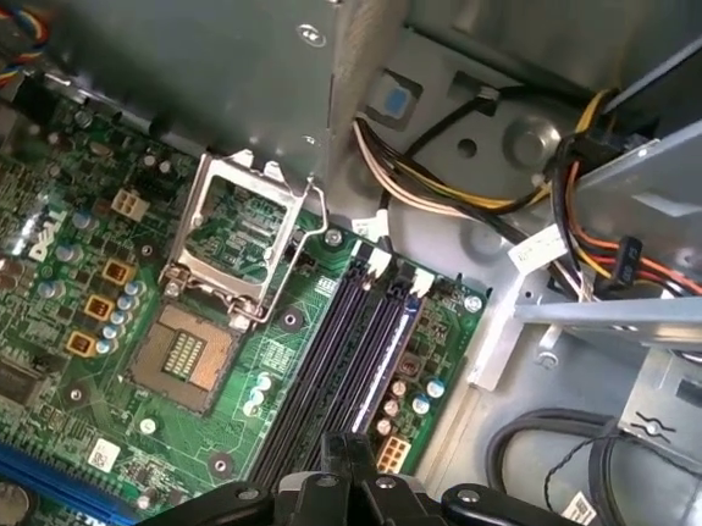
Would the square processor socket at (184, 356) go between two walls 0.62 in apart?
Nope.
